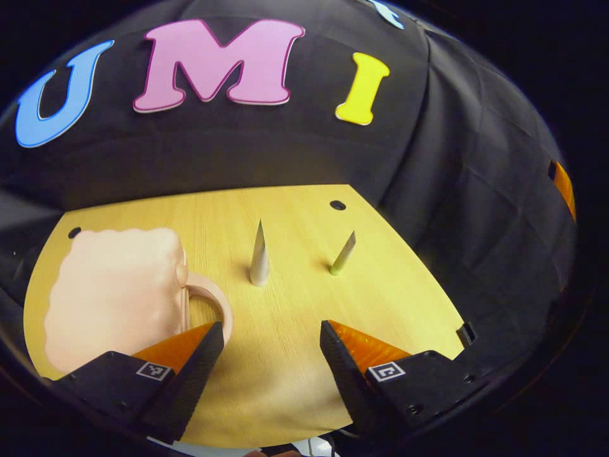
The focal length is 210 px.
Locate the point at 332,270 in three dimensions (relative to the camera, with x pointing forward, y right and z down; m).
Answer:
(0.425, 0.061, 0.100)

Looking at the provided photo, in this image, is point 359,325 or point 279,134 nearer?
point 359,325

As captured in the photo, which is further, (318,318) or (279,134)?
(279,134)

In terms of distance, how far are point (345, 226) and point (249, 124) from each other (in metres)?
0.412

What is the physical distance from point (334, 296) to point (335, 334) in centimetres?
27.7

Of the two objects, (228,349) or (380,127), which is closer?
(228,349)

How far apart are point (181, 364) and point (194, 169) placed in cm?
56.1

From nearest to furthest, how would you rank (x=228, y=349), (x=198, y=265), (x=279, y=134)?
1. (x=228, y=349)
2. (x=198, y=265)
3. (x=279, y=134)

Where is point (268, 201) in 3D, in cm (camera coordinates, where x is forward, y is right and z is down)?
(59.4, -10.6, -9.2)

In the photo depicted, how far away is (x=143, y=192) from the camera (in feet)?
1.501

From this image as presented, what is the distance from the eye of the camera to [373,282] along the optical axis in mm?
427

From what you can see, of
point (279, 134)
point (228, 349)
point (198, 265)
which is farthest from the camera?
point (279, 134)

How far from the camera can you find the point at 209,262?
386 millimetres

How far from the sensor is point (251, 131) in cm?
47.9

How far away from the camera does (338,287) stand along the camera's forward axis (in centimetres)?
40.3

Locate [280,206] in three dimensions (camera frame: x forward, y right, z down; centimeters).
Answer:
(58.2, -7.0, -7.2)

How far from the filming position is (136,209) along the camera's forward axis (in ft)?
1.467

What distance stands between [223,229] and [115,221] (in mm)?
342

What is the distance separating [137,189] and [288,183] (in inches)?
19.47

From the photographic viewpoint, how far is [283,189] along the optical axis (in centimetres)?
66.4

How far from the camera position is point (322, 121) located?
0.523 m

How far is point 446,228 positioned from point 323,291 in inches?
25.48

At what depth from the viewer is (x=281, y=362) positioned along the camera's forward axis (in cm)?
25.8
